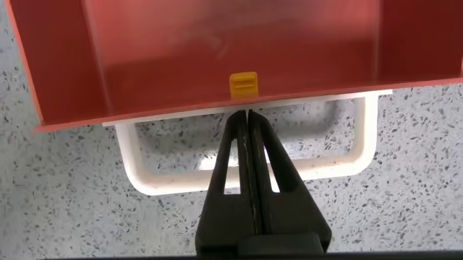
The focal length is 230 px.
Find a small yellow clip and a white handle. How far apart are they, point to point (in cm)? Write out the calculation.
Small yellow clip: at (243, 80), depth ~ 12.0 cm
White handle: at (142, 178), depth ~ 15.5 cm
Gap in the image plane ~ 8.7 cm
Depth gap = 15.5 - 12.0 = 3.5 cm
Distance = sqrt(gap in the image plane**2 + depth gap**2) = sqrt(8.7**2 + 3.5**2) = 9.4 cm
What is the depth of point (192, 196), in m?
0.189
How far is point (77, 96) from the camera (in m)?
0.134
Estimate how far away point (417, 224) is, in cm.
19.5
